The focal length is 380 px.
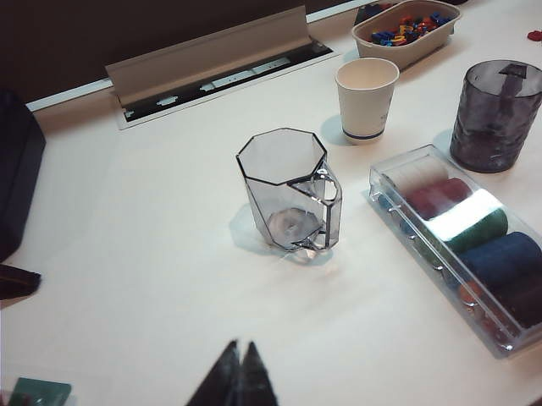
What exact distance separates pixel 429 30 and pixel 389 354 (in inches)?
21.18

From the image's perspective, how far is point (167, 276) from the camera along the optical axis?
388mm

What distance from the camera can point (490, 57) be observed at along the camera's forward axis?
0.605 meters

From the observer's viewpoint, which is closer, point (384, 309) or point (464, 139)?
point (384, 309)

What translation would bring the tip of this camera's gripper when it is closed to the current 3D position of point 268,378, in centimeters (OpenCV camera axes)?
(0.1, 10.1, 21.2)

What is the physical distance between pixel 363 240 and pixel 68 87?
1.858 feet

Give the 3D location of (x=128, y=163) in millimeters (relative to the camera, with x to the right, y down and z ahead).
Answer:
(-204, -55, 526)

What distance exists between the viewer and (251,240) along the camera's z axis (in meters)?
0.406

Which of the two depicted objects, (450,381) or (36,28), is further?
(36,28)

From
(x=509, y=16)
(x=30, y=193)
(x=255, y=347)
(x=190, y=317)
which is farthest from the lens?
(x=509, y=16)

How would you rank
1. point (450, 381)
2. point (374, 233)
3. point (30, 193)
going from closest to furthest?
point (450, 381)
point (374, 233)
point (30, 193)

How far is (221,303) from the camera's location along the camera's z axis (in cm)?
35.9

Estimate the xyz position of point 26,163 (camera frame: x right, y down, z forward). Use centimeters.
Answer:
(-32.4, -5.2, 49.8)

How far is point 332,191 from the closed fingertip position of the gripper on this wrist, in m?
0.239

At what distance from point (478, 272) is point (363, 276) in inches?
3.77

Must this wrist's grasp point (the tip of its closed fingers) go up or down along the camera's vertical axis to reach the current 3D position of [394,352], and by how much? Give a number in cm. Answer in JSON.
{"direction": "down", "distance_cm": 8.1}

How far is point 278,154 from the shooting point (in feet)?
1.226

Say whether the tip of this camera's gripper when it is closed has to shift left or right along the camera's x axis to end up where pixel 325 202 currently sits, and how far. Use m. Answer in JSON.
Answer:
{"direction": "right", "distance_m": 0.047}

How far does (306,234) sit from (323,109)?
0.260m

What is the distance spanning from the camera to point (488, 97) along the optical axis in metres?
0.372

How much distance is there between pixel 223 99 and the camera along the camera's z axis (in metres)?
0.613

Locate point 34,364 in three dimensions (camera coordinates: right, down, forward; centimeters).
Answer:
(-21.5, 14.1, 33.9)

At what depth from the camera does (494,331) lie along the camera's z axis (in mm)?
297

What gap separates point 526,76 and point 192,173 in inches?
15.41

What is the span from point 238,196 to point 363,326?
0.685 feet

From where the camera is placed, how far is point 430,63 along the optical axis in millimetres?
614

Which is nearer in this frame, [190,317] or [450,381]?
[450,381]
